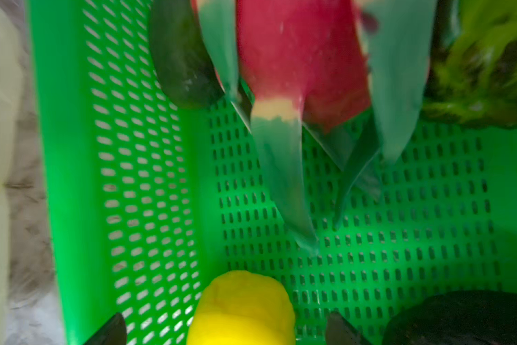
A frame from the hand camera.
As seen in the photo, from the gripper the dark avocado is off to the right.
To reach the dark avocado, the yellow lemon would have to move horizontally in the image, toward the right.
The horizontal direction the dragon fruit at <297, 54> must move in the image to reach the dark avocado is right.
